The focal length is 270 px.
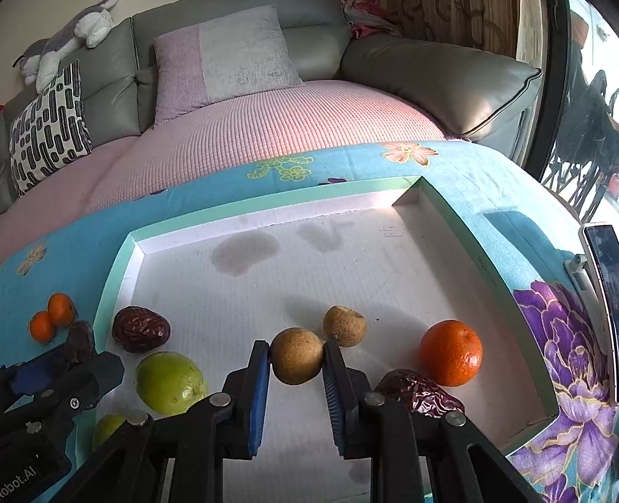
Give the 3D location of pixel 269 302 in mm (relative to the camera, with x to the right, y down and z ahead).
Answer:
(-28, 36, 189)

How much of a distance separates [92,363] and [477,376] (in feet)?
0.721

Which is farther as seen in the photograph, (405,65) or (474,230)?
(405,65)

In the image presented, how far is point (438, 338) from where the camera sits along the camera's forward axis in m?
0.130

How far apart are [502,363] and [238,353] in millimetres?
181

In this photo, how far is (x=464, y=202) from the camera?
0.253 m

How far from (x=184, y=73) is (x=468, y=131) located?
681 mm

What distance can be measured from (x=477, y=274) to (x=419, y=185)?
4.16 inches

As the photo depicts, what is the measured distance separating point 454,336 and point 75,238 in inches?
17.69

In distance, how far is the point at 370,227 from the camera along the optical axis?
0.773 ft

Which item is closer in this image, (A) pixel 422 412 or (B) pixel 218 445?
(B) pixel 218 445

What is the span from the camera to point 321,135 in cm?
39.9

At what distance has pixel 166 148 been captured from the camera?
1.429ft

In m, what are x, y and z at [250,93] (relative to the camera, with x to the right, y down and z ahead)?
(-0.143, -0.412, 0.602)

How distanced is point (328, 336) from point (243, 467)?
0.095 metres

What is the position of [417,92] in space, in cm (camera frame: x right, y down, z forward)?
(23.8, -35.0, 48.4)

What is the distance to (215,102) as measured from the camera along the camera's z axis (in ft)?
1.955

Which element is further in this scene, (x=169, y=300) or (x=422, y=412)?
(x=169, y=300)

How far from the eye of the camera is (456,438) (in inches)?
2.13

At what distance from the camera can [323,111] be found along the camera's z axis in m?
0.446

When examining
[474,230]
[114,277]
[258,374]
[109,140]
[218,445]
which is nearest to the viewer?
[218,445]

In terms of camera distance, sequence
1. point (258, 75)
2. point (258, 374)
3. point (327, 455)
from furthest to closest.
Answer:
point (258, 75)
point (327, 455)
point (258, 374)

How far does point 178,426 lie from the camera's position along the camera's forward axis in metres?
0.063
